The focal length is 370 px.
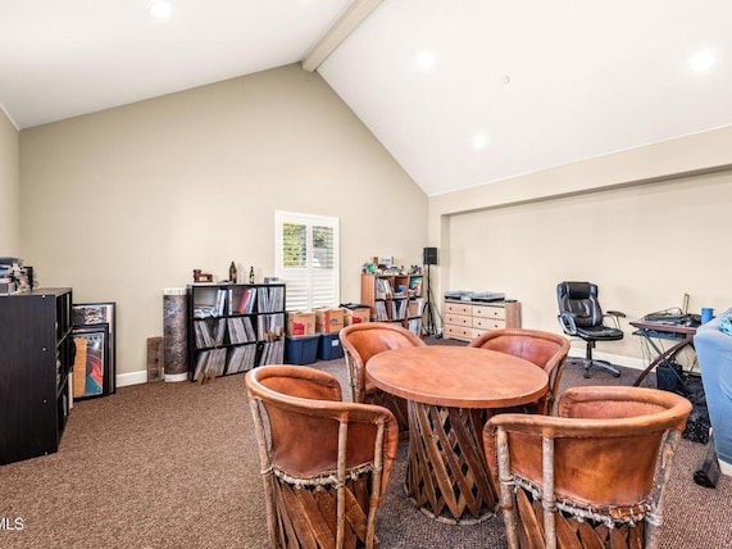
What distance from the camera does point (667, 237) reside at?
169 inches

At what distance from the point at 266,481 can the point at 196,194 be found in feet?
12.8

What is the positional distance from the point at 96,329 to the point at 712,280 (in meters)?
6.46

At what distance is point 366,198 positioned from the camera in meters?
6.13

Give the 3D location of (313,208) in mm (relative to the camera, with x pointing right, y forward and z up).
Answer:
(-767, 5517, 978)

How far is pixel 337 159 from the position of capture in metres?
5.82

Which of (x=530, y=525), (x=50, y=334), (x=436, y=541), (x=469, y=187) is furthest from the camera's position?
(x=469, y=187)

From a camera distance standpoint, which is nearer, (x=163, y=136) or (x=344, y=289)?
(x=163, y=136)

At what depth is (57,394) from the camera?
255 cm

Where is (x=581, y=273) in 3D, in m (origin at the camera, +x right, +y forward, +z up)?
(3.01, 5.07, 0.01)

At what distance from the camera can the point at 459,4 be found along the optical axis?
378 centimetres

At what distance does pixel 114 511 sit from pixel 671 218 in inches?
226

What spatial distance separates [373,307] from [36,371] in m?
4.02

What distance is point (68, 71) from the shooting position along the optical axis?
2.86 m

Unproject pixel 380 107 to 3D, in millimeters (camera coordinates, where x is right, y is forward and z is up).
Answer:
(224, 5643, 2548)

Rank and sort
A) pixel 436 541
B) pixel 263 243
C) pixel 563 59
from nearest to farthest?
1. pixel 436 541
2. pixel 563 59
3. pixel 263 243

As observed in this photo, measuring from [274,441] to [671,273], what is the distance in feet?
16.1

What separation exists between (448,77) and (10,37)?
4.04 meters

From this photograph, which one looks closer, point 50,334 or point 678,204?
point 50,334

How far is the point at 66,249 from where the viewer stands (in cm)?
379

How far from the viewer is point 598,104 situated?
4002mm

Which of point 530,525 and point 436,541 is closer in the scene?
point 530,525

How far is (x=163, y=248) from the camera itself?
4301 millimetres
